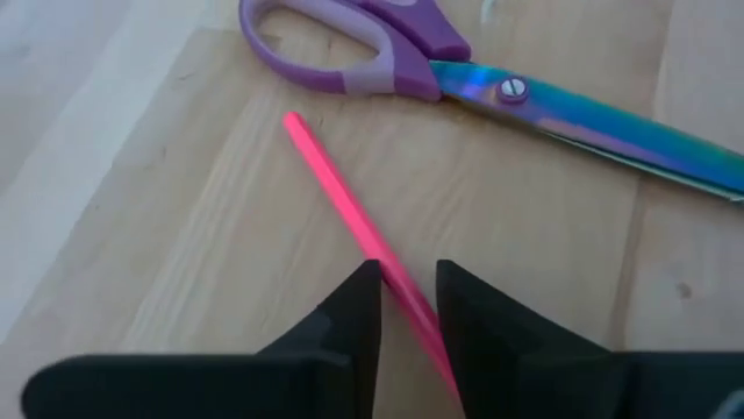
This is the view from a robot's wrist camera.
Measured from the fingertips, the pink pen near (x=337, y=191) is 1.4 in away.
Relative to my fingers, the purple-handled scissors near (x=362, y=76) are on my left.
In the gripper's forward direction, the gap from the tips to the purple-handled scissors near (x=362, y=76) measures 1.5 in.
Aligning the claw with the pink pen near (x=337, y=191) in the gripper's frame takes 0.9 in to the left and 0.8 in up.
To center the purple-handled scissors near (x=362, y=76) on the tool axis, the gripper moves 0.6 in to the left and 2.2 in up.
